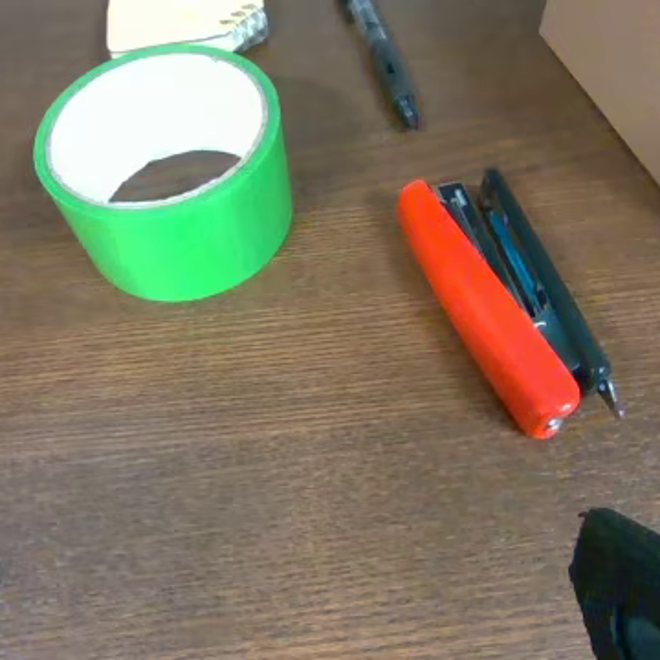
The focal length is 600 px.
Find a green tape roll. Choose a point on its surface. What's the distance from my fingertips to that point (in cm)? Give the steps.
Where the fingertips would meet: at (288, 542), depth ≈ 9.5 cm
Green tape roll: at (175, 99), depth ≈ 24.6 cm
Forward = object depth − fingertip depth = 24.6 − 9.5 = 15.1 cm
Right of the fingertips ≈ -4.9 cm
Down from the fingertips ≈ -13.0 cm
Straight-line distance = √(forward² + right² + down²) = √(15.1² + (-4.9)² + (-13.0)²) = 20.5 cm
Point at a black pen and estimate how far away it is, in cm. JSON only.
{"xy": [387, 57], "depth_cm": 28.3}
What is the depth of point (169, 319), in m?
0.23
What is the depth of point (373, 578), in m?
0.18
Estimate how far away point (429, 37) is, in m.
0.30
